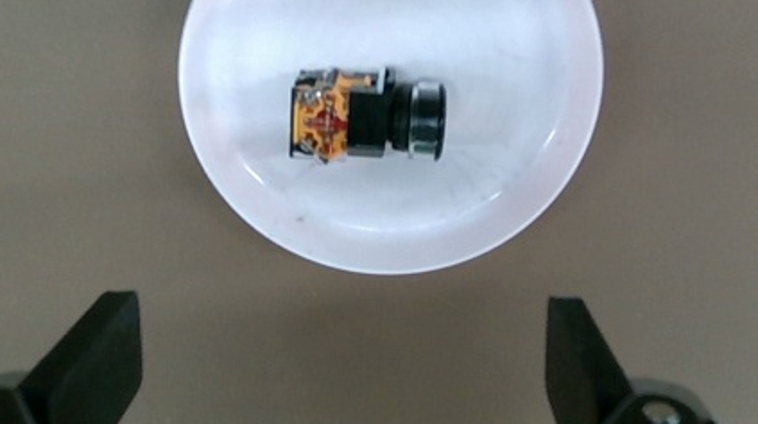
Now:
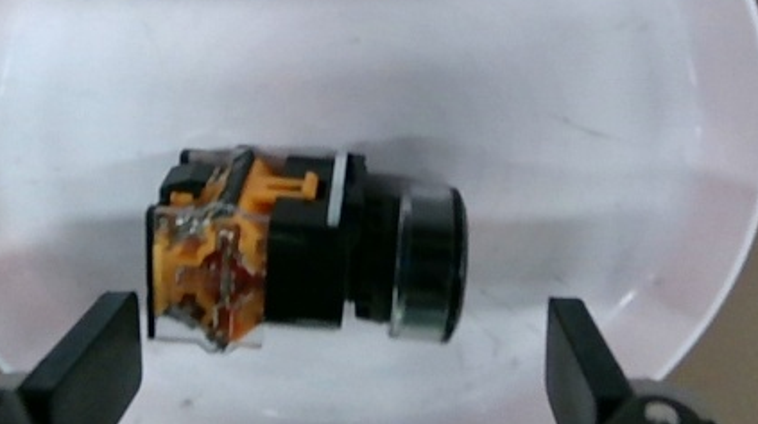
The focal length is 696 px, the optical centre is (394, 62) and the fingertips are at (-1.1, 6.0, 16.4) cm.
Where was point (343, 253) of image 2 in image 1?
[384, 107]
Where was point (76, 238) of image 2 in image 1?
[244, 118]
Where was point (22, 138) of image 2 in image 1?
[222, 65]
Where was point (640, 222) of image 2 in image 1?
[544, 107]
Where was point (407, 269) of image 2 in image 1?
[416, 122]
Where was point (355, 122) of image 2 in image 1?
[390, 54]
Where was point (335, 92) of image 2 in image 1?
[379, 37]
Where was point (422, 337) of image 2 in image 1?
[424, 158]
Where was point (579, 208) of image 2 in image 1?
[511, 100]
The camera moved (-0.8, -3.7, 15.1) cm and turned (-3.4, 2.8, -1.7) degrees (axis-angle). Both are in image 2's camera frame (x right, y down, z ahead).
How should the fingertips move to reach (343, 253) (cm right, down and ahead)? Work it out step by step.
In image 1: (384, 107)
Lens distortion: small
Corrected for the turn = (384, 107) rotated by (3.4, -2.8, 1.7) degrees = (349, 65)
Shift in y = 65 - 253 = -188 px
Pixels from centre = 65 - 62 = 3 px
Depth = (focal length * move down - pixels from centre * move ahead) / shift = (696 * (-3.7) - 3 * 15.1) / (-188) = (-2575.2 - 45.3) / (-188) = -2620.5 / (-188) = 13.9 cm
Right of the camera = (x - centre x) * depth / focal length = (343 - 394) * 13.9 / 696 = -1.0 cm
Down from the camera = (y - centre y) * depth / focal length = (253 - 62) * 13.9 / 696 = 3.8 cm
From the fingertips = (right, down, depth) - fingertips = (-1.0, 3.8, 13.9) - (-1.1, 6.0, 16.4) = (0.1, -2.2, -2.5) cm
Would closing now pinch that exact spot? no
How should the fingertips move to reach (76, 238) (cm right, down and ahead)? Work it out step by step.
In image 1: (244, 118)
Lens distortion: small
Corrected for the turn = (244, 118) rotated by (3.4, -2.8, 1.7) degrees = (207, 72)
Shift in y = 72 - 238 = -166 px
Pixels from centre = 72 - 62 = 10 px
Depth = (focal length * move down - pixels from centre * move ahead) / shift = (696 * (-3.7) - 10 * 15.1) / (-166) = (-2575.2 - 151) / (-166) = -2726.2 / (-166) = 16.4 cm
Right of the camera = (x - centre x) * depth / focal length = (76 - 394) * 16.4 / 696 = -7.5 cm
Down from the camera = (y - centre y) * depth / focal length = (238 - 62) * 16.4 / 696 = 4.1 cm
From the fingertips = (right, down, depth) - fingertips = (-7.5, 4.1, 16.4) - (-1.1, 6.0, 16.4) = (-6.4, -1.9, 0.0) cm
Would closing now pinch that exact spot? no
